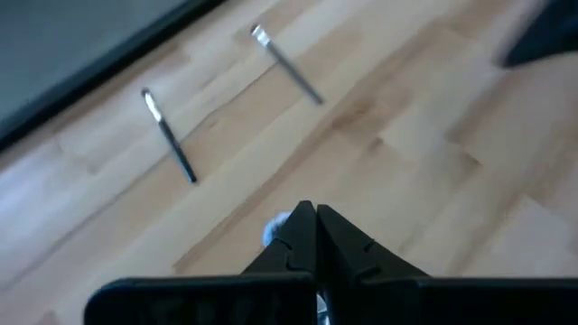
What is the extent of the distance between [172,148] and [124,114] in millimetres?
79

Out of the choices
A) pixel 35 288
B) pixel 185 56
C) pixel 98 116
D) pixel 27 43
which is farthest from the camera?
pixel 27 43

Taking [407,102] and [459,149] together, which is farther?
[407,102]

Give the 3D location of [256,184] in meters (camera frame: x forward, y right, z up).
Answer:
(0.278, -0.033, -0.018)

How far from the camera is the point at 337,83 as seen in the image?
0.317 metres

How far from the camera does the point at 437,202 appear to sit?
0.257 m

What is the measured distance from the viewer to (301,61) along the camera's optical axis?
0.334 metres

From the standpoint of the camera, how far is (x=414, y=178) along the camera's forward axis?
268mm

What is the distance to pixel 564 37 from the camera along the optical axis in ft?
0.596

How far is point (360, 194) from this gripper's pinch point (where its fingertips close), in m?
0.165

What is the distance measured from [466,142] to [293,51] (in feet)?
0.688

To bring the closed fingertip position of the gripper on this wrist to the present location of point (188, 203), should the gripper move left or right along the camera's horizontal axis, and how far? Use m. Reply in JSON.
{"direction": "left", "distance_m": 0.108}

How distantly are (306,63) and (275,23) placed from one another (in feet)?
0.255

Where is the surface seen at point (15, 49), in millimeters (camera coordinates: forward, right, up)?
(403, -383, 161)

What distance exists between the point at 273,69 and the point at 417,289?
0.321 m

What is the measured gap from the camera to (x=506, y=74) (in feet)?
1.001

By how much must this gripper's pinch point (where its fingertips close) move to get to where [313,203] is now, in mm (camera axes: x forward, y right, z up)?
(156, 10, -16)

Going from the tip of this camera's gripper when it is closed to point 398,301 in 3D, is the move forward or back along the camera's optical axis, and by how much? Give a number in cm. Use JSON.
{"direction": "back", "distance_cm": 6.6}

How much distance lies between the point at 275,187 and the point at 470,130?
0.197m

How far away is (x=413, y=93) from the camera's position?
30.5 cm

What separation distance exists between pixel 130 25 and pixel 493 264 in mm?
474

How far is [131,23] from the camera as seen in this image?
37.7 centimetres

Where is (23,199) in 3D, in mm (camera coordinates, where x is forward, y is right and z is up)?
(290, -269, -35)

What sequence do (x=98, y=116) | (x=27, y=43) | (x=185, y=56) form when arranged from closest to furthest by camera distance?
(x=98, y=116), (x=185, y=56), (x=27, y=43)

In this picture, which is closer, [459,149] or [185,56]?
[459,149]

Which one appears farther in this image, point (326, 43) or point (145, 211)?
point (326, 43)

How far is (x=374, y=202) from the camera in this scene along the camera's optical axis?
26.2 cm
